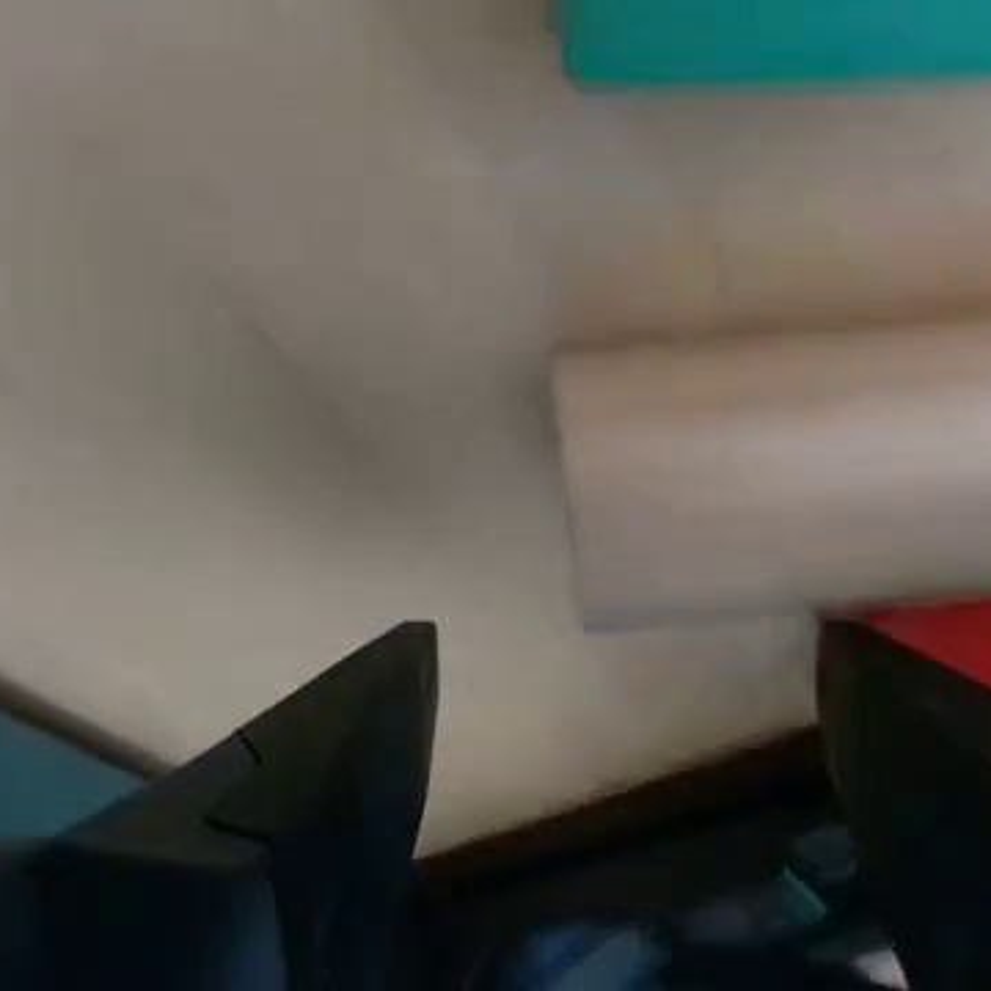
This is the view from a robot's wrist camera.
Prompt: How far are you from the blue block seen at column 640, row 42? Measure from the fingertips. Use cm. Number only.
Response: 6.7

